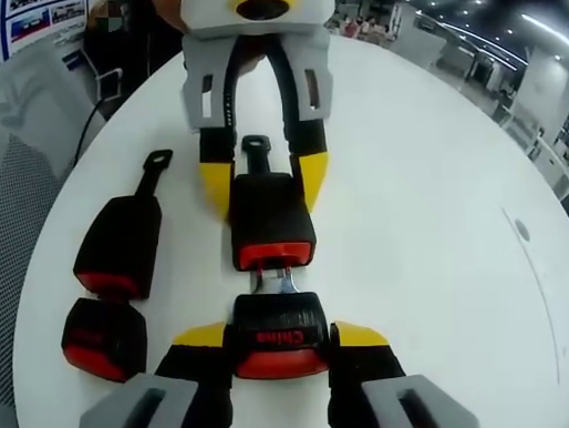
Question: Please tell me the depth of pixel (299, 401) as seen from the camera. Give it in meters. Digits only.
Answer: 0.102

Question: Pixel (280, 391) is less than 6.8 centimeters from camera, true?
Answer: No

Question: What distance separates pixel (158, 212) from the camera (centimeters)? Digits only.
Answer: 15.0

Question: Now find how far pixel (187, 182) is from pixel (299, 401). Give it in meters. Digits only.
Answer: 0.192

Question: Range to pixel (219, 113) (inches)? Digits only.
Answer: 5.1

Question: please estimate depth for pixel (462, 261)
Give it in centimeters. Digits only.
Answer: 18.2

